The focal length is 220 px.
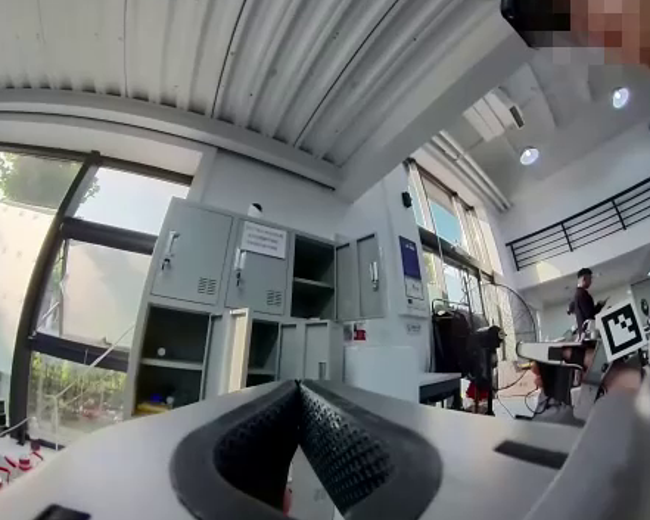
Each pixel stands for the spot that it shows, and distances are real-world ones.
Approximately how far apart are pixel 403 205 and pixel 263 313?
2412 mm

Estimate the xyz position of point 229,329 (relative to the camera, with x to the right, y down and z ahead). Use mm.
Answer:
(-323, 236, 690)

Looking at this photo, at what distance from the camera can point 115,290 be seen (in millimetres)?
1170

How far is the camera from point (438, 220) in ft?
13.072

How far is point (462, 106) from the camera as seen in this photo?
1.244 m

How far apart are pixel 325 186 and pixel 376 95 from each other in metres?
0.908

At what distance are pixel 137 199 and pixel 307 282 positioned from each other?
1.552m

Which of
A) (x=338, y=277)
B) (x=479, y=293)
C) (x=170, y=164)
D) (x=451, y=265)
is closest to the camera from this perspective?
(x=338, y=277)

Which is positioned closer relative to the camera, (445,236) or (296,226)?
(296,226)

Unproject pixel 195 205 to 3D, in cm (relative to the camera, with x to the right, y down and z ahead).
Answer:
(-57.5, -25.5, 88.8)

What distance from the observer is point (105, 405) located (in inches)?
39.52

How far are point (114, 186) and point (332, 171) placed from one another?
6.307 ft

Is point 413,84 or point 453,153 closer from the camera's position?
point 413,84

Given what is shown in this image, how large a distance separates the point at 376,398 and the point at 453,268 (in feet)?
13.602

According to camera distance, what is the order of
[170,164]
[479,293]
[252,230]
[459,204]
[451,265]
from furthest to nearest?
1. [459,204]
2. [479,293]
3. [451,265]
4. [170,164]
5. [252,230]

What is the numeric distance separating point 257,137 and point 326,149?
2.022ft

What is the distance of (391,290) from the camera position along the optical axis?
2.067 meters

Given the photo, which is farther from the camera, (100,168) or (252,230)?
(100,168)

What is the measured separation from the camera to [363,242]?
115.0cm

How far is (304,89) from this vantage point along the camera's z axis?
4.631 ft

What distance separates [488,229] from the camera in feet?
17.323

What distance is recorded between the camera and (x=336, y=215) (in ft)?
6.669

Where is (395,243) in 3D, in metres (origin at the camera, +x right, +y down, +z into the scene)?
(0.753, -0.175, 2.363)
